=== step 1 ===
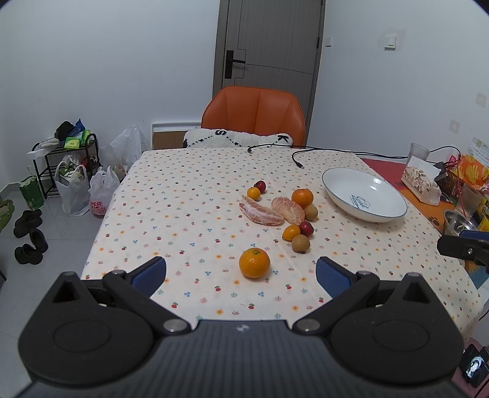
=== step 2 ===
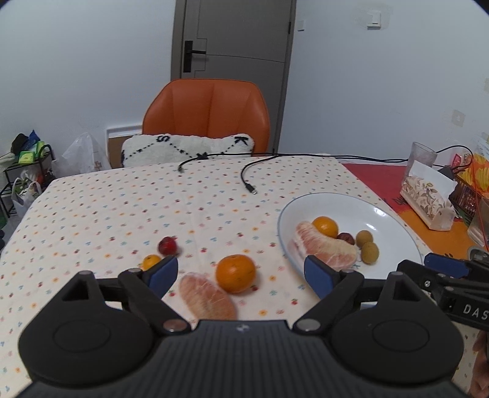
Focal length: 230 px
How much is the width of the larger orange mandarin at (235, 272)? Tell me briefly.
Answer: The physical width of the larger orange mandarin at (235, 272) comes out to 4.1 centimetres.
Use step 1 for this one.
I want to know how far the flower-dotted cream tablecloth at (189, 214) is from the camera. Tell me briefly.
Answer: The depth of the flower-dotted cream tablecloth at (189, 214) is 38.3 centimetres.
